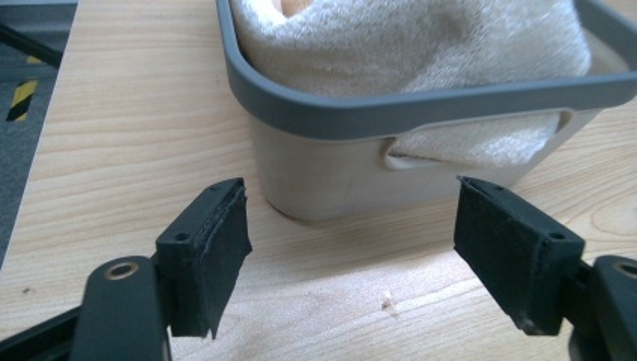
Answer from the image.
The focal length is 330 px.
How far is the spot at pixel (586,297) from me, looking through this camera? Reply in plain English. Its depth is about 64 mm.
Which object, the spot at pixel (5,233) or the spot at pixel (534,101), has more distance to the camera? Reply in plain English. The spot at pixel (5,233) is further away.
Is the spot at pixel (454,38) nearer the camera than the spot at pixel (400,199), or is it the reverse? Reply in plain English. The spot at pixel (454,38) is in front.
How far does the spot at pixel (5,233) sit from the spot at pixel (454,38)? Reply in plain English. Roughly 1039 mm.
Estimate, in the real 3D scene, the distance from the spot at pixel (21,72) to the spot at pixel (398,193). Reply in plain English. Around 1409 mm.
what depth is the spot at pixel (398,193) at
Reply in plain English. Looks like 168 mm.
Check: the spot at pixel (21,72) nearer than 500 mm to camera? Reply YES or NO. NO
